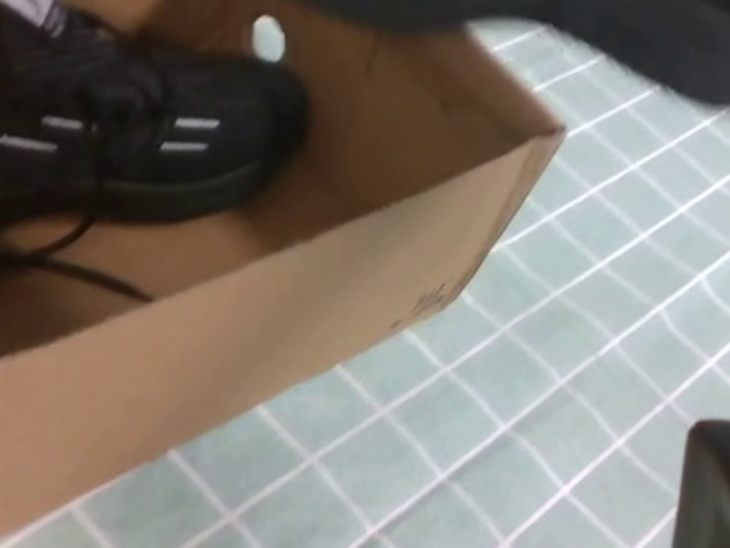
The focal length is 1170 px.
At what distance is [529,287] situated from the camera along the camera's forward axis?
59.6cm

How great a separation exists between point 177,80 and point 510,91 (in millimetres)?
147

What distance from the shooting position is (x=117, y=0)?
0.575 meters

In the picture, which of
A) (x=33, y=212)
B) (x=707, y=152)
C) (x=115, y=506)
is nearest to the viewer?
(x=115, y=506)

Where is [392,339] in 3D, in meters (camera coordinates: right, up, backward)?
(0.013, -0.031, -0.544)

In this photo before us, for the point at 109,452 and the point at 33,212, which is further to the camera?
the point at 33,212

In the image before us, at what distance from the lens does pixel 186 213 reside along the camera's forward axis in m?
0.540

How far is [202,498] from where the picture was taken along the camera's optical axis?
45.6 cm

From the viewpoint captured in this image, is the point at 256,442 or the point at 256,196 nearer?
the point at 256,442

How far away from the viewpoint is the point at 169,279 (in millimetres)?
521

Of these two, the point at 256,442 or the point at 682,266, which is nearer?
the point at 256,442

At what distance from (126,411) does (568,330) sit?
26.0 cm

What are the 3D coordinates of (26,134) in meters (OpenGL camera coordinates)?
(-0.136, 0.056, -0.466)

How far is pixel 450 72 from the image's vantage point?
0.520m

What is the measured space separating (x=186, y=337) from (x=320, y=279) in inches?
2.45

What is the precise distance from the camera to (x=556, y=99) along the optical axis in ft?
2.326

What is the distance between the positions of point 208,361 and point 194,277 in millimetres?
116

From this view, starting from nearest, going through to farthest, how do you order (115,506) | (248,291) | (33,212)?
1. (248,291)
2. (115,506)
3. (33,212)

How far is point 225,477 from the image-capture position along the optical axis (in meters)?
0.466

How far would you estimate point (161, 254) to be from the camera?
529mm

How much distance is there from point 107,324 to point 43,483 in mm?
90

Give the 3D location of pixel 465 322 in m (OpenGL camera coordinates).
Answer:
(0.049, -0.023, -0.566)

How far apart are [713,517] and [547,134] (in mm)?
393
